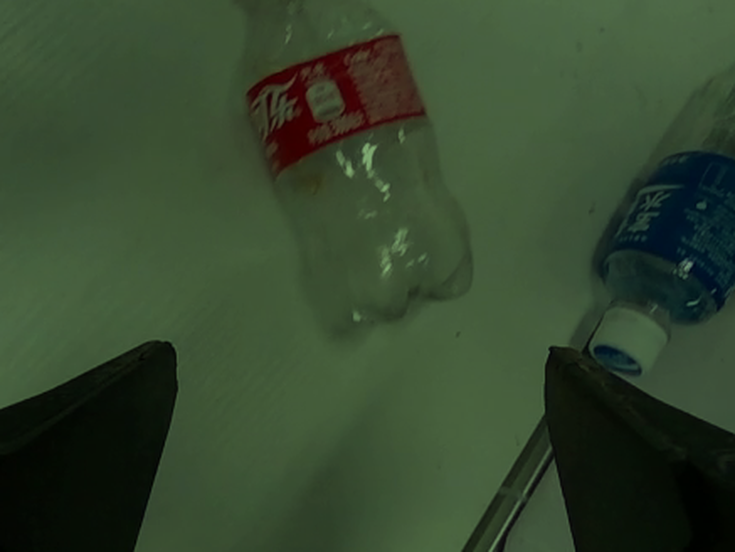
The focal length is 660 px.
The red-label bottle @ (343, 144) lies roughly 9.8 cm from the fingertips.
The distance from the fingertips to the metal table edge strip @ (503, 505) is 20.1 cm.
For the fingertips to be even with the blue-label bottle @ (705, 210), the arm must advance 14.4 cm.
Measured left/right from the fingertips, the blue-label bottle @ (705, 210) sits 15.9 cm right.
